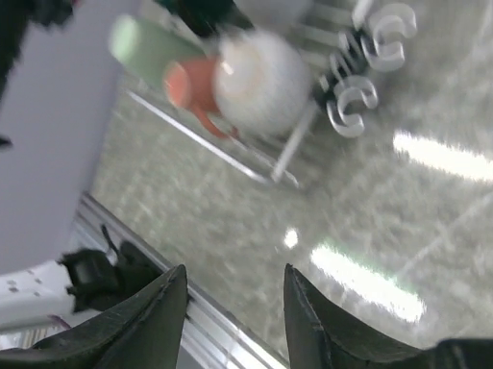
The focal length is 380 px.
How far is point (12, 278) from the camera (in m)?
0.483
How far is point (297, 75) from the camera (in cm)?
35.4
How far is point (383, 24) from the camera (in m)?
0.335
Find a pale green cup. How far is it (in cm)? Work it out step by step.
Pixel: (141, 45)
Edges: (139, 77), (164, 29)
Span in the image = √((164 − 139)² + (77 − 29)²) = 54 px
Real span ≈ 6.5 cm
Distance = focal length × real span ÷ span in the image = 380 × 6.5 ÷ 54 = 45.7 cm
